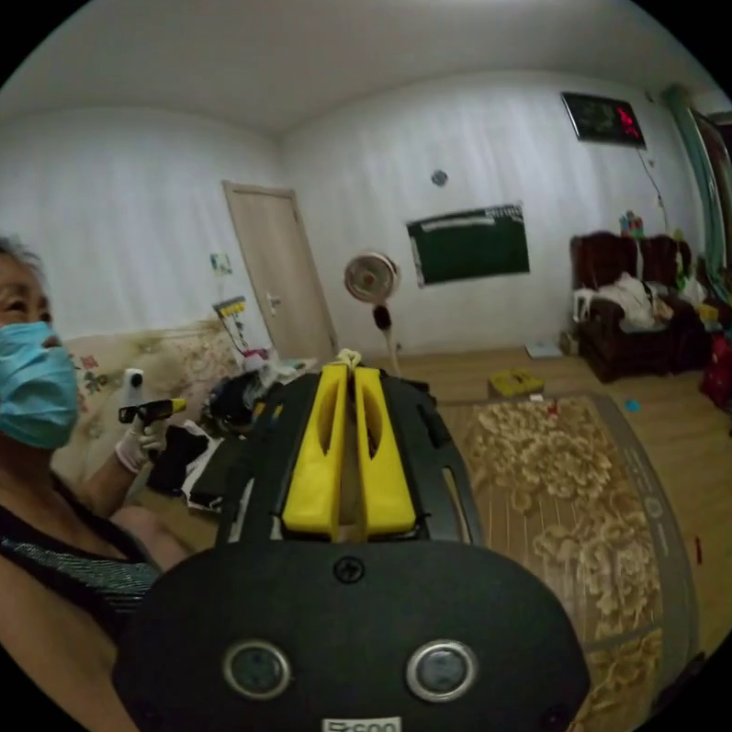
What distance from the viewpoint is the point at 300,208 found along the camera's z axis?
322.8 centimetres

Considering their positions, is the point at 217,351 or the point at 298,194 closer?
the point at 217,351

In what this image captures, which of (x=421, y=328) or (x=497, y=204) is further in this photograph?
(x=421, y=328)

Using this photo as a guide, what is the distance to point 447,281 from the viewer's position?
3167 mm

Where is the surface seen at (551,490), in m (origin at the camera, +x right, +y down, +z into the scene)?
(0.816, 0.530, 0.878)

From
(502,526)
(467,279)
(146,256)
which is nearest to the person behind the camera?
(502,526)

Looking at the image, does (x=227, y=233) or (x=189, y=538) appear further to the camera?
(x=227, y=233)

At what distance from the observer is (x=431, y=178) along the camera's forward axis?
8.579ft

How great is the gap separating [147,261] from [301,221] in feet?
7.586

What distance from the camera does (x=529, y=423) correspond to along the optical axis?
127.3 cm

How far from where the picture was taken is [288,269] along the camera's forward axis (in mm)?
3128

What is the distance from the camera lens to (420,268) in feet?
10.497

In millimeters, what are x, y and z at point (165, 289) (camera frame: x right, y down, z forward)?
(-1642, -649, 1695)

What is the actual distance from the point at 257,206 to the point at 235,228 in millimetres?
505

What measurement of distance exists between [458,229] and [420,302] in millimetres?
1084

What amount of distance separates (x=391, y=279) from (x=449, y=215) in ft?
5.388

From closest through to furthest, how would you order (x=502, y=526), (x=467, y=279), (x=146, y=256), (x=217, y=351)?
1. (x=502, y=526)
2. (x=146, y=256)
3. (x=217, y=351)
4. (x=467, y=279)

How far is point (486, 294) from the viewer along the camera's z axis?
3.075 meters

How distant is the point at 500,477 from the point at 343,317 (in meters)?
3.215

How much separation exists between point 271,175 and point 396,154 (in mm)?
1626

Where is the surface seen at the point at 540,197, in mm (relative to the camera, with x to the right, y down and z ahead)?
(2065, -1983, 2273)

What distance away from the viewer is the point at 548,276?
2.690 metres

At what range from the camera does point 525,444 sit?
115.7cm
